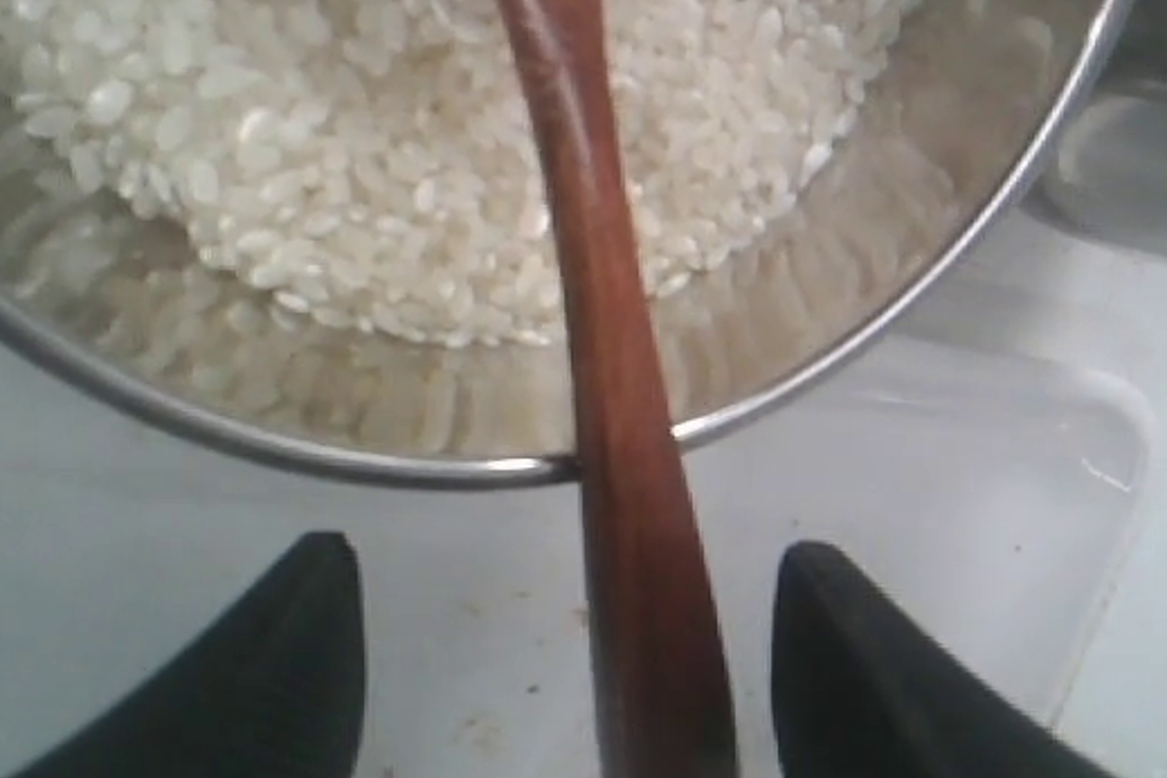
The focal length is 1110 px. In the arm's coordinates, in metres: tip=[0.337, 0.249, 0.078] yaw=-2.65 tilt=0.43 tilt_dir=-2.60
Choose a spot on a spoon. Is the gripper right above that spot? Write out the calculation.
Spoon: at (610, 444)
Going straight down, the gripper lands at: (570, 662)
Gap right in the picture ≈ 0.000 m
Gap up in the picture ≈ 0.028 m
Picture right, in the arm's axes = (cos(yaw), sin(yaw)) = (cos(-2.65), sin(-2.65)) = (-0.882, -0.472)
Picture up, in the arm's axes = (-sin(yaw), cos(yaw)) = (0.472, -0.882)
Move = gap right × picture right + gap up × picture up = 0.000 × (-0.882, -0.472) + 0.028 × (0.472, -0.882) = (0.013, -0.025) m
Goal = tip + move = (0.337, 0.249) + (0.013, -0.025) = (0.350, 0.224) m
Length of the move = √(0.013² + (-0.025)²) = 0.028 m
Lined up (within 0.02 m)? 0.028 ≥ 0.02, so no
